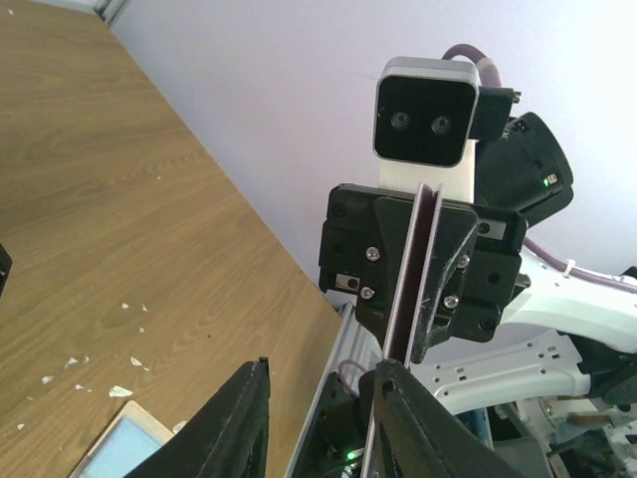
[request] At what distance from the camera does the surface at [583, 21] appear?
[reply] Roughly 0.530 m.
[request] Are the camera and the surface at [356, 220] separated by more than 0.1 m? Return a boolean.
[reply] True
[request] As seen in the photo, which lies farther from the camera: the surface at [233, 185] or the surface at [435, 187]?
[reply] The surface at [233, 185].
[request] Given the surface at [526, 386] and the surface at [151, 148], return the one closer to the camera.
[reply] The surface at [526, 386].
[request] Work out how far the surface at [356, 220] is from the surface at [151, 148].
[reply] Roughly 0.491 m.
[request] What's the z-distance of the surface at [385, 127] from the camera?
[reply] Roughly 0.181 m.
